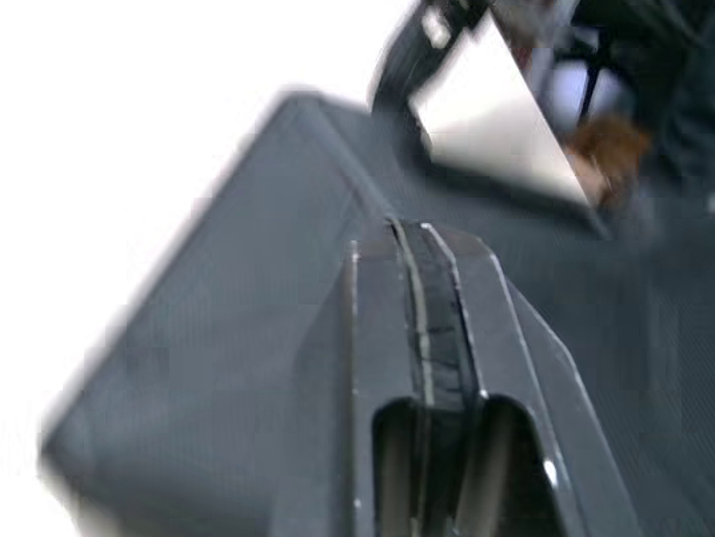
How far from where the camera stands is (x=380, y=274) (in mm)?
68

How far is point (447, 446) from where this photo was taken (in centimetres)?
6.0

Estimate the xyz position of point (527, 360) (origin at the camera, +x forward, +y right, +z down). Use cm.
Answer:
(6.1, 2.0, 1.1)

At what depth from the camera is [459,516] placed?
0.069 m

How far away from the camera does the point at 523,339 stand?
0.205 feet

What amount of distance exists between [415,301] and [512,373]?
0.014 metres

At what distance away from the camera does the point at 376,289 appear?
0.066m

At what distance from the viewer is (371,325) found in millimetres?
63

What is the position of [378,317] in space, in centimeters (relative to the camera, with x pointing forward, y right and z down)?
(6.3, 0.3, 0.6)

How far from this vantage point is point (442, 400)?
0.058m

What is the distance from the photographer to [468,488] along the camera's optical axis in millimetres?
64

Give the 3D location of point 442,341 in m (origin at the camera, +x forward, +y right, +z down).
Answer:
(0.061, 0.010, 0.009)

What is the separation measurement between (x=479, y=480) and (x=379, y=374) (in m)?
0.019

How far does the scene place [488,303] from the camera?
0.066 meters
